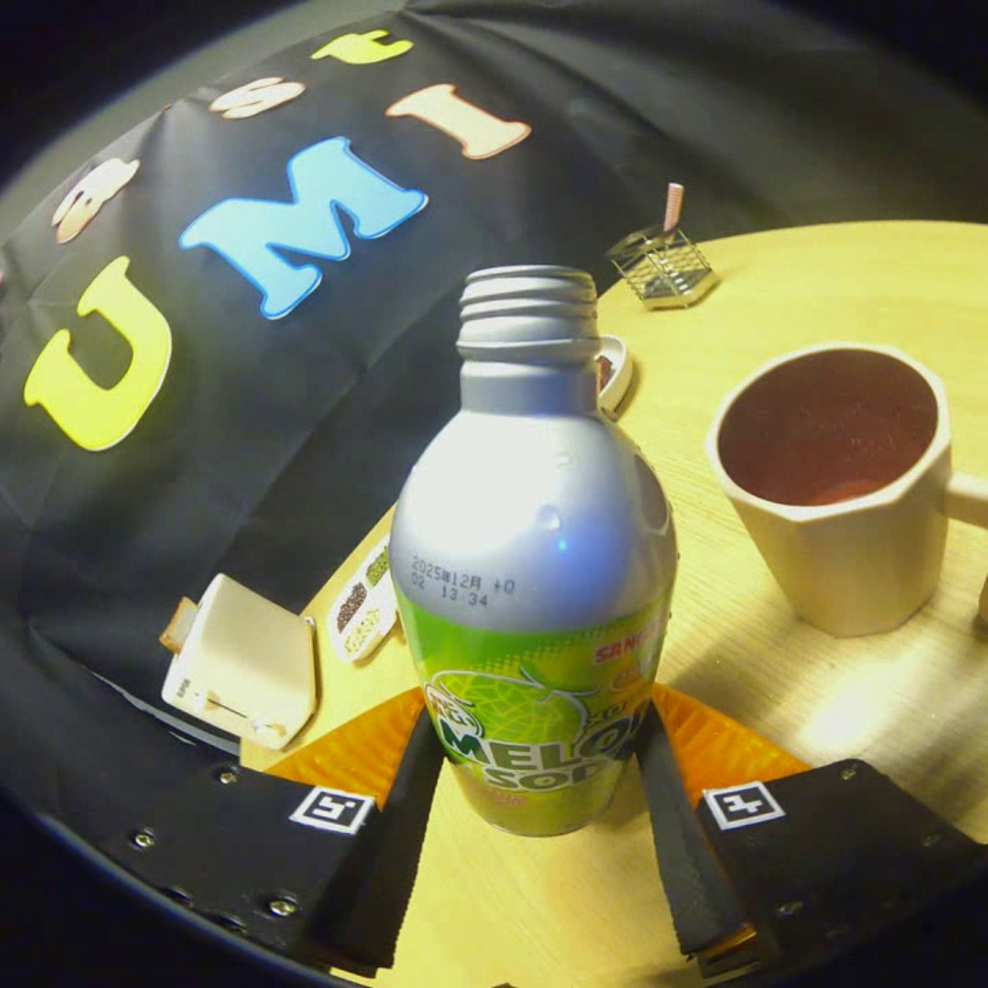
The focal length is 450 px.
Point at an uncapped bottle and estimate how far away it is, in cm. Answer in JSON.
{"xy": [534, 548], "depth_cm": 7.3}
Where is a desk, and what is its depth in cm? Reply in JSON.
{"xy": [884, 715], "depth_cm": 12.1}
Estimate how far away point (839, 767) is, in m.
0.066
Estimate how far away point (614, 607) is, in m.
0.077
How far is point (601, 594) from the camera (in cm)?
7.6
